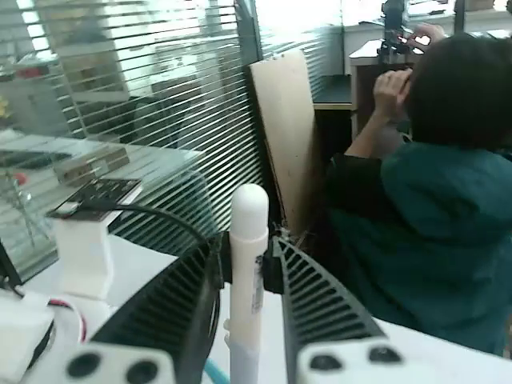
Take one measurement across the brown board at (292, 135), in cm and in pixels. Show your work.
Physical size ≈ 63.9 cm
Opposite edges: (276, 56), (311, 221)
Size in the image = sqrt((311 - 276)^2 + (221 - 56)^2) = 169 px
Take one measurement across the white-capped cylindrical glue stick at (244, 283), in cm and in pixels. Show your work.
Physical size ≈ 1.1 cm
Opposite edges: (232, 283), (263, 284)
Size in the image = sqrt((263 - 232)^2 + (284 - 283)^2) = 31 px
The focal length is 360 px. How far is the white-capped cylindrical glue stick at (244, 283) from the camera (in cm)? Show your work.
Depth = focal length * physical size / size in the image = 360 * 1.1 / 31 = 12.8 cm
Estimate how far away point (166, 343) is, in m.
0.083
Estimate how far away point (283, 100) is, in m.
1.222
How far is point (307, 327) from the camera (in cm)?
8.9
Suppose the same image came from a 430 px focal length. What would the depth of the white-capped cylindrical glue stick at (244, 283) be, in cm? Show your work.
Depth = focal length * physical size / size in the image = 430 * 1.1 / 31 = 15.3 cm
